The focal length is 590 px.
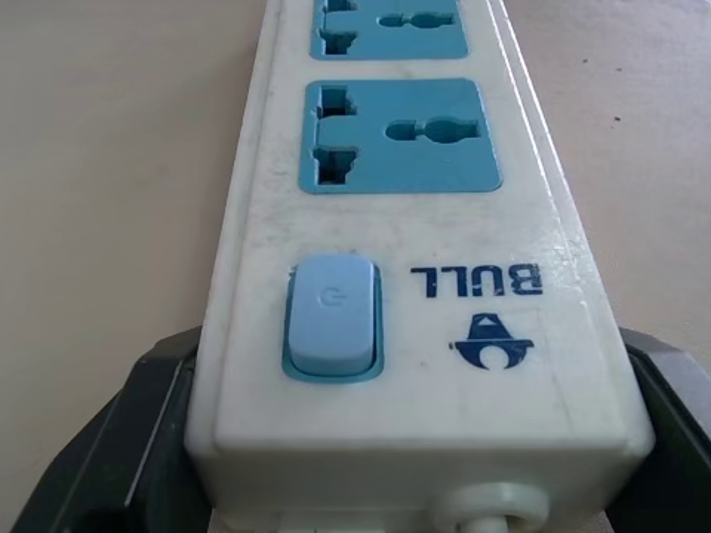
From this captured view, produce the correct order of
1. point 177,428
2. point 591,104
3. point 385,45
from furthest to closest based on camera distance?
1. point 591,104
2. point 385,45
3. point 177,428

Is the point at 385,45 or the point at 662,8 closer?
the point at 385,45

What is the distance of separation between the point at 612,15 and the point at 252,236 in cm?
17.7

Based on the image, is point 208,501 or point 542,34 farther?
point 542,34

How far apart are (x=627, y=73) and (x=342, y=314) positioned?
150 millimetres

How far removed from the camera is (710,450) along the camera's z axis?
0.063m

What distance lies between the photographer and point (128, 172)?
145 mm

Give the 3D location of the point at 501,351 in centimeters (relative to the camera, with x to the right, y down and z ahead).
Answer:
(1.8, 1.1, 7.4)

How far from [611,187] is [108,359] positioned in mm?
122

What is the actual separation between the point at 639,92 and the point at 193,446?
0.538 ft

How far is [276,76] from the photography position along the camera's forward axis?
11.8cm

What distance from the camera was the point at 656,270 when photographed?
128 mm

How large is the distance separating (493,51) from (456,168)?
1.59 inches

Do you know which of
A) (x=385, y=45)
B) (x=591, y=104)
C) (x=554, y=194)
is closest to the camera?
(x=554, y=194)

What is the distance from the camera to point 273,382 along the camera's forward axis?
7.1cm

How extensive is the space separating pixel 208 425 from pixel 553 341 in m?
0.044

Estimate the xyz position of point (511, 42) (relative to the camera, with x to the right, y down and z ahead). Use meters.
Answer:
(0.033, -0.047, 0.127)

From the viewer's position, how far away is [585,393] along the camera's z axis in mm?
71

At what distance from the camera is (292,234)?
88 millimetres

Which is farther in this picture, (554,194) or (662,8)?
(662,8)

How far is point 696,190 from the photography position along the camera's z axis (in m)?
0.146

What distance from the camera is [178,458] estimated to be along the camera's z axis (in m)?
0.067

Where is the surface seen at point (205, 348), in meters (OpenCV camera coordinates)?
(-0.020, 0.011, 0.075)
